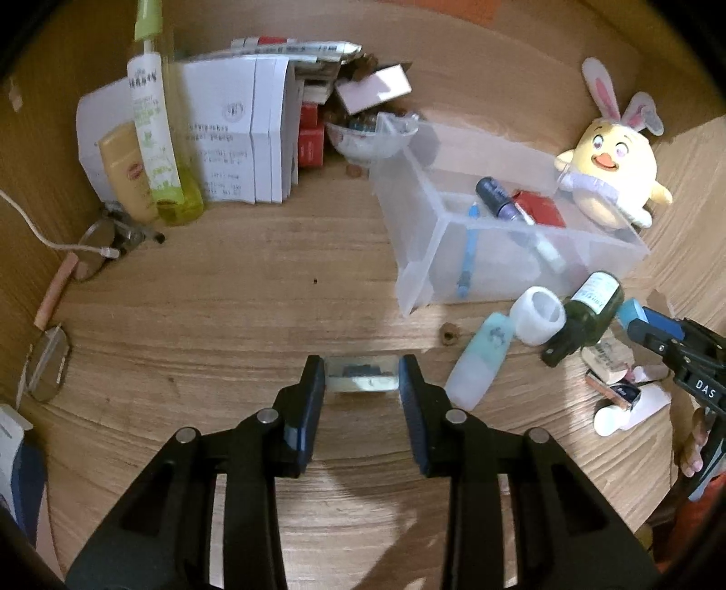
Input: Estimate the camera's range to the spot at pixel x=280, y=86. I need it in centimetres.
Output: About 15.0 centimetres from the camera.
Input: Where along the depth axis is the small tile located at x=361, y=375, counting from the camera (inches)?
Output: I'd say 5.0 inches.
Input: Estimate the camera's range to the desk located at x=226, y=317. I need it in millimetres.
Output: The camera is 162 millimetres from the desk located at x=226, y=317.
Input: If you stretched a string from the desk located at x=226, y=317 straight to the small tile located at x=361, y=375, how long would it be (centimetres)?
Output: Straight line: 9.5 centimetres.
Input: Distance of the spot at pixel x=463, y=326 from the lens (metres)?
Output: That's 0.178 metres.
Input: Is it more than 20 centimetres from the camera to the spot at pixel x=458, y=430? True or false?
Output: False
